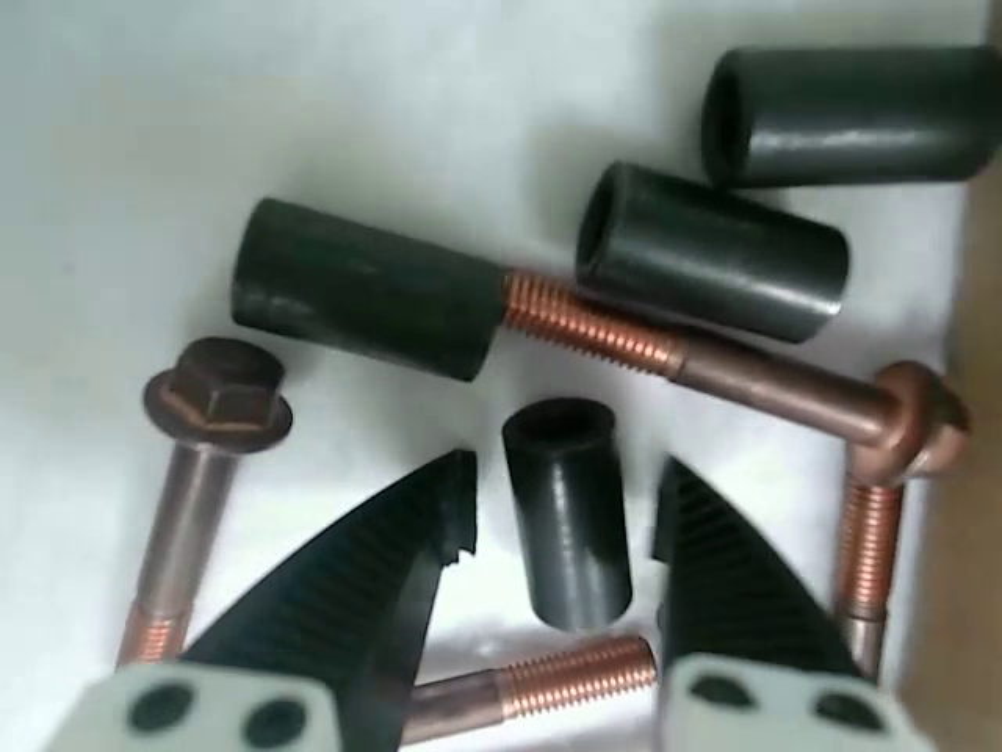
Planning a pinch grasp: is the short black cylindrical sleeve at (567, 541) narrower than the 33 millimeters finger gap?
yes
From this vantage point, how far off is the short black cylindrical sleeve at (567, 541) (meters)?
0.105 meters
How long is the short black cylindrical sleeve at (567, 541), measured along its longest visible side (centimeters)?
3.7 centimeters
